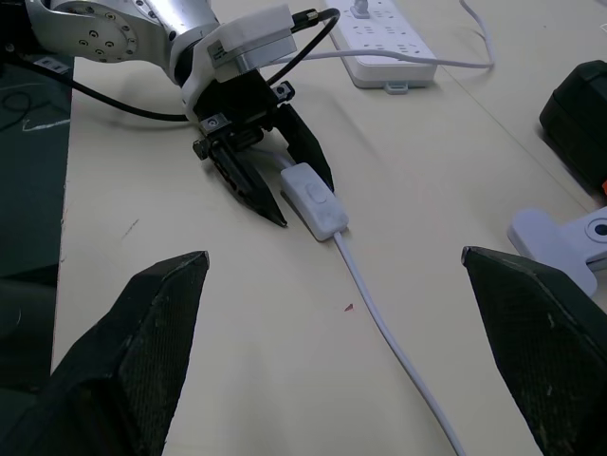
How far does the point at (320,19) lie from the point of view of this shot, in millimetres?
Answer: 256 mm.
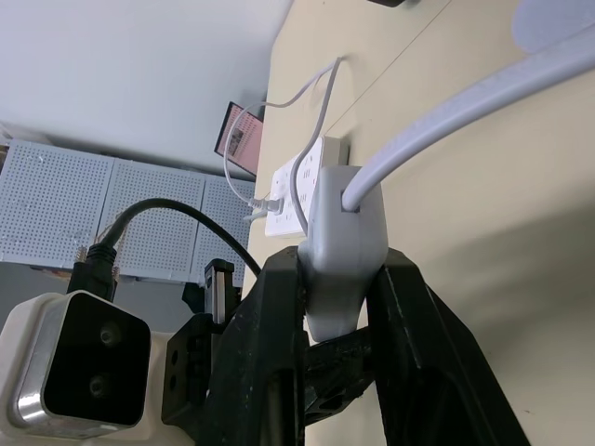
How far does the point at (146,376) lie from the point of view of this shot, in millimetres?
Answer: 141 mm.
